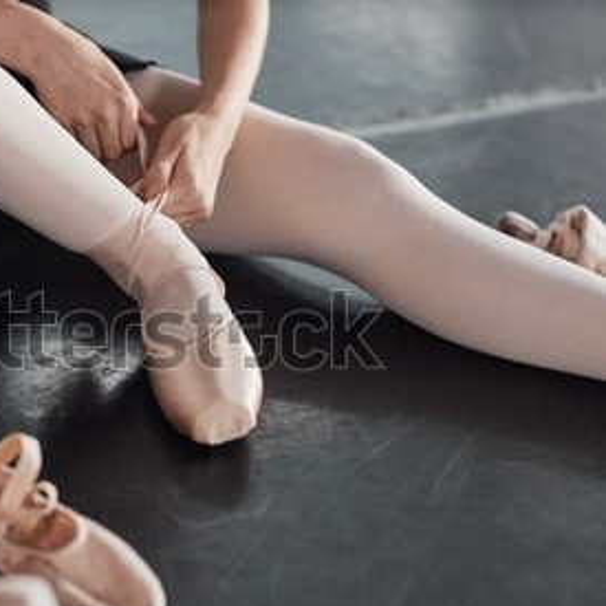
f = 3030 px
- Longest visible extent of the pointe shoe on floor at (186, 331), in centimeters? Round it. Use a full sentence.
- The estimate for the length of the pointe shoe on floor at (186, 331) is 22 centimeters.
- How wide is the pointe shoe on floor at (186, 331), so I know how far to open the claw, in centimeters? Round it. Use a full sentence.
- The pointe shoe on floor at (186, 331) is roughly 8 centimeters across.
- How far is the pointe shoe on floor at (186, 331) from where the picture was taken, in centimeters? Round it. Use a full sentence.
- The pointe shoe on floor at (186, 331) lies at roughly 269 centimeters from the camera.
